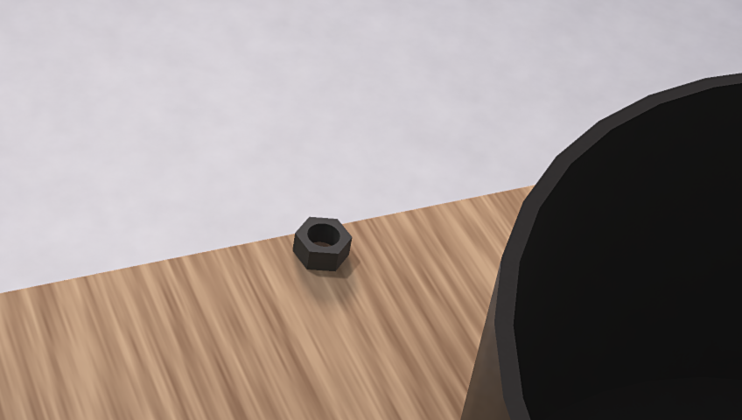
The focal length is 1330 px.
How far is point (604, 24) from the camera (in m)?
1.573
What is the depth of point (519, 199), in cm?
37.3
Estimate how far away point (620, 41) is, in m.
1.553
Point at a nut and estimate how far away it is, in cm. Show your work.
Position in the image: (325, 234)
Opposite edges: (294, 240), (349, 247)
Size in pixels = √((349 − 294)² + (247 − 240)²) = 55 px
Actual size ≈ 1.4 cm
Distance = focal length × actual size / size in pixels = 1330 × 1.4 / 55 = 33.9 cm
